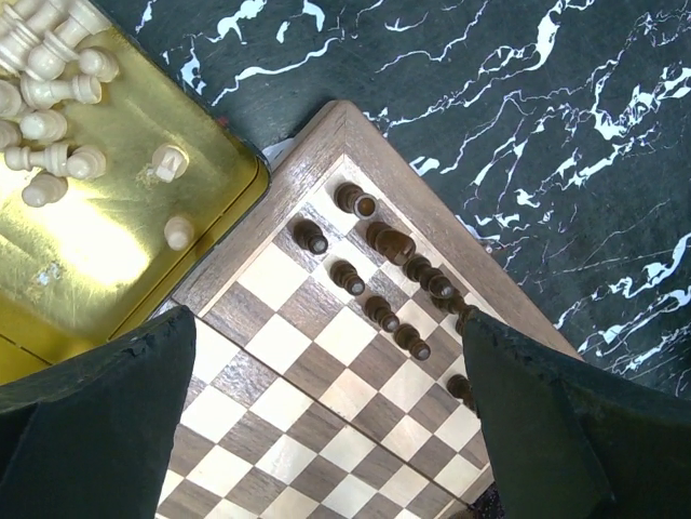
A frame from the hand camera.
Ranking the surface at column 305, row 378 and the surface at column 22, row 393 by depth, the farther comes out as the surface at column 305, row 378.
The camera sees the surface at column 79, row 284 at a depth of 25.4 centimeters.
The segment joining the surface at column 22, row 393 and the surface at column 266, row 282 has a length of 18.6 centimeters.
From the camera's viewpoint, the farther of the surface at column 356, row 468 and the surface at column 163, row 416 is the surface at column 356, row 468.
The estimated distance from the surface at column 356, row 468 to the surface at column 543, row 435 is 25.6 centimeters.
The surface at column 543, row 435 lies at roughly 9.2 centimeters from the camera.
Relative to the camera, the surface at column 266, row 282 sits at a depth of 26.4 centimeters.
